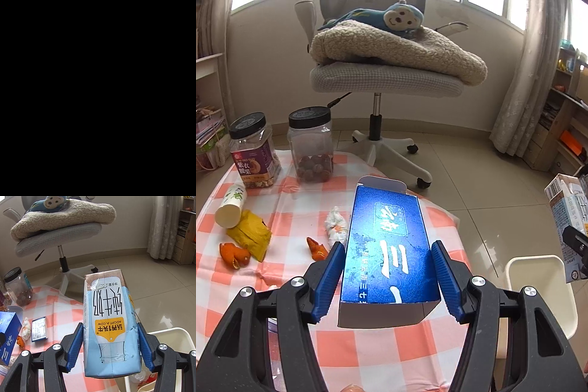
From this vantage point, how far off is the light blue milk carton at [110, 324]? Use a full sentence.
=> The range from the camera to the light blue milk carton at [110, 324] is 101 millimeters.
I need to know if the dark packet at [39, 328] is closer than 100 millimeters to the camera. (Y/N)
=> N
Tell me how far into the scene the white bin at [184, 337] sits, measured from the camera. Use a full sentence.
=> The white bin at [184, 337] has a depth from the camera of 263 millimeters.
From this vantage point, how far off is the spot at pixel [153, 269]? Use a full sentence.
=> Measured from the camera, the spot at pixel [153, 269] is 1051 millimeters away.
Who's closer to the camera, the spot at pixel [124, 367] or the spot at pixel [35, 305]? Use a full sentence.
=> Between the spot at pixel [124, 367] and the spot at pixel [35, 305], the lens is nearest to the spot at pixel [124, 367].
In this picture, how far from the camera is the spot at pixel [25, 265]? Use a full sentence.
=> In camera coordinates, the spot at pixel [25, 265] has a depth of 1167 millimeters.
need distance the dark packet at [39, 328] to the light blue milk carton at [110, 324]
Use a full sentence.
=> The real-world distance between the dark packet at [39, 328] and the light blue milk carton at [110, 324] is approximately 320 millimeters.
